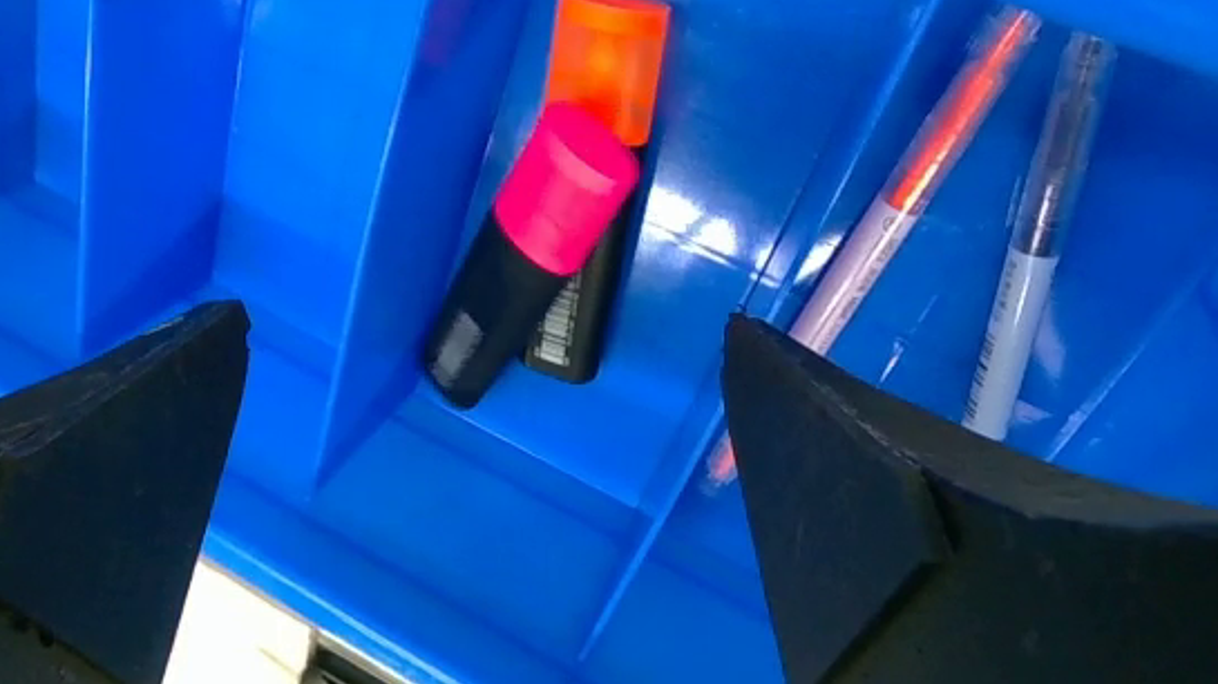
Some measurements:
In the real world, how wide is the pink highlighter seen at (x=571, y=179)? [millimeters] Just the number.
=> 25
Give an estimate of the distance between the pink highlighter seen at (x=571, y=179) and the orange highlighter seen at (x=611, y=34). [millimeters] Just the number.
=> 34
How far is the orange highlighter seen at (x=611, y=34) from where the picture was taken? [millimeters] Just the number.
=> 198
